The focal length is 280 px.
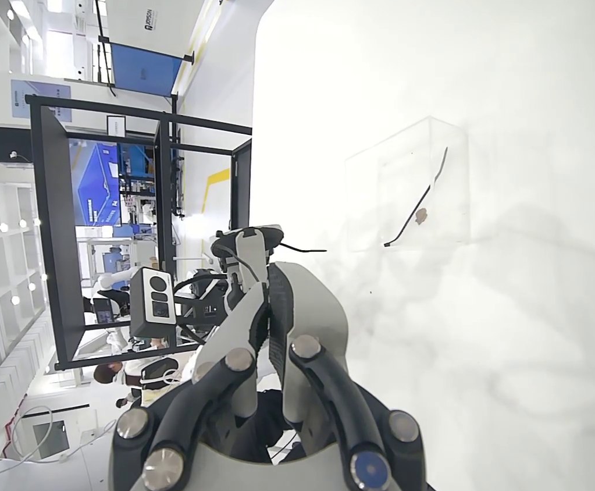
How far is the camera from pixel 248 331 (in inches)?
3.65

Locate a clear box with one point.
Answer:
[409,151]

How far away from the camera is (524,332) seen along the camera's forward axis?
191mm

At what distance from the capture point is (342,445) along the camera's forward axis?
60mm

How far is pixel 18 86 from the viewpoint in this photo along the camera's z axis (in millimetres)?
2302

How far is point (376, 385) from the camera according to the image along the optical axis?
12.12 inches

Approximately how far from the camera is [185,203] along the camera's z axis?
12.608 feet

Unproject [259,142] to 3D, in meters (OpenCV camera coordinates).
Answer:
(-0.080, -0.202, 0.565)

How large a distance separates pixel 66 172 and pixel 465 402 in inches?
44.69

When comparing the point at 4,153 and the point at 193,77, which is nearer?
the point at 4,153

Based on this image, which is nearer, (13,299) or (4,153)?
(4,153)

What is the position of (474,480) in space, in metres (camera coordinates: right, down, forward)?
(0.147, 0.194, 0.214)

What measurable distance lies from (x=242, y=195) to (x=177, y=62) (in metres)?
2.773

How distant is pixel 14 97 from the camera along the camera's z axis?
7.488ft

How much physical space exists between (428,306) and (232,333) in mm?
218

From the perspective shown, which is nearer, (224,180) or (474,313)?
(474,313)

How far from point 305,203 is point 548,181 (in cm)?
29.1

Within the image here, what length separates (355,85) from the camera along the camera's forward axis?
1.111 ft
